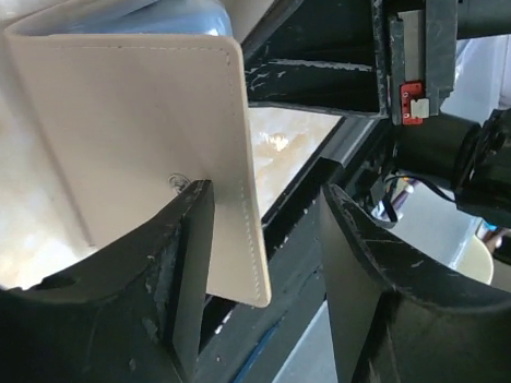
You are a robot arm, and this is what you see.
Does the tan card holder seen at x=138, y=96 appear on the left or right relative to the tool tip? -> left
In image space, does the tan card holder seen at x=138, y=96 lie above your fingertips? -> yes
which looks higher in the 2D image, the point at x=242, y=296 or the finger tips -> the finger tips
